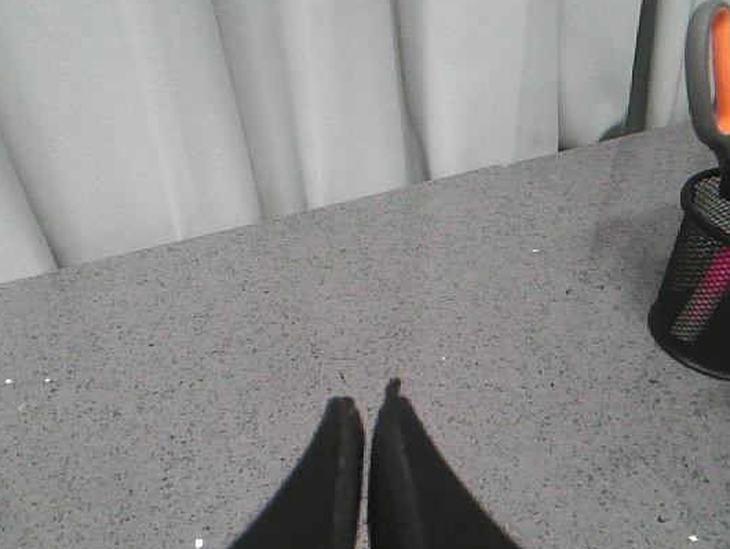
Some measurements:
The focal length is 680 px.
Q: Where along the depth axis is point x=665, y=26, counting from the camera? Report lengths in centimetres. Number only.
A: 61.2
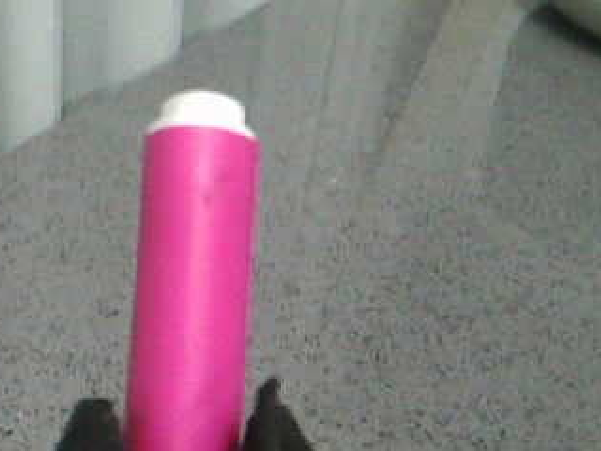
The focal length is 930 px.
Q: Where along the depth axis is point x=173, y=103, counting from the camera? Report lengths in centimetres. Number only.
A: 11.4
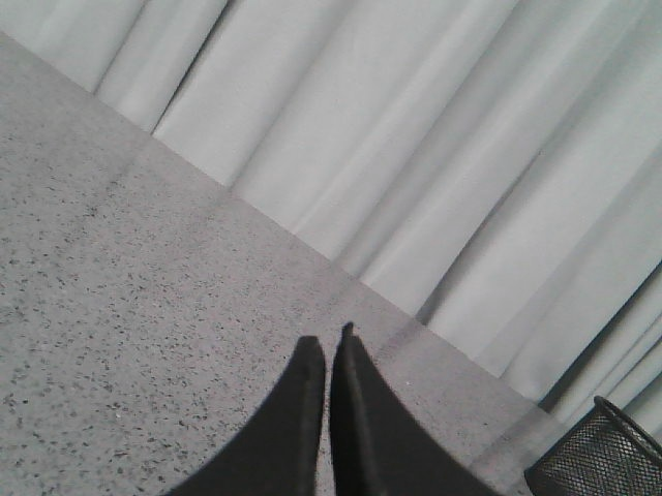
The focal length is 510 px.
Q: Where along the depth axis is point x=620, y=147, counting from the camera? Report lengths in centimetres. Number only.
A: 60.9
